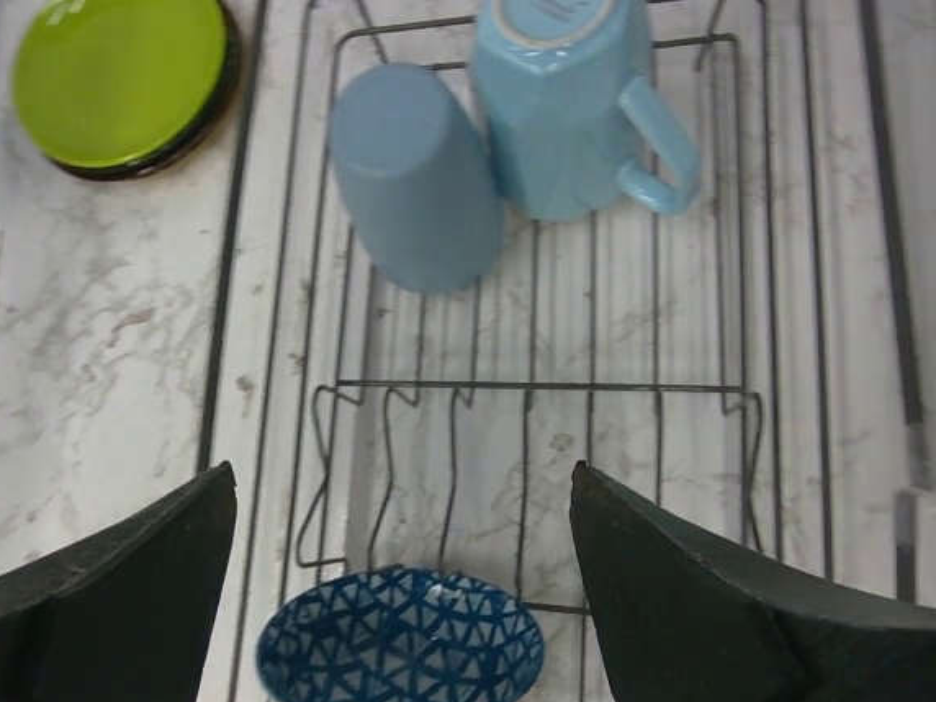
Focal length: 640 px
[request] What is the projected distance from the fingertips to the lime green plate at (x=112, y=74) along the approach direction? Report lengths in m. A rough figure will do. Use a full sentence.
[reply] The forward distance from the fingertips along the tool axis to the lime green plate at (x=112, y=74) is 0.36 metres.
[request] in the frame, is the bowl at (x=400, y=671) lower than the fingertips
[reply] Yes.
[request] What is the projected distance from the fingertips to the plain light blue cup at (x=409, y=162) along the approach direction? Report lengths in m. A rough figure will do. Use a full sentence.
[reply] The forward distance from the fingertips along the tool axis to the plain light blue cup at (x=409, y=162) is 0.15 metres.
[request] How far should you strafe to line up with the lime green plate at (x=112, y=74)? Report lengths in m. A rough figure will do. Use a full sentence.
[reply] The arm's lateral step to align the jaws with the lime green plate at (x=112, y=74) is 0.20 metres left.
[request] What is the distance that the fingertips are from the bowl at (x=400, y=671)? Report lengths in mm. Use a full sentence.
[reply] The gap between the jaw tips and the bowl at (x=400, y=671) is about 190 millimetres.
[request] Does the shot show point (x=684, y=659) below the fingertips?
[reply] Yes.
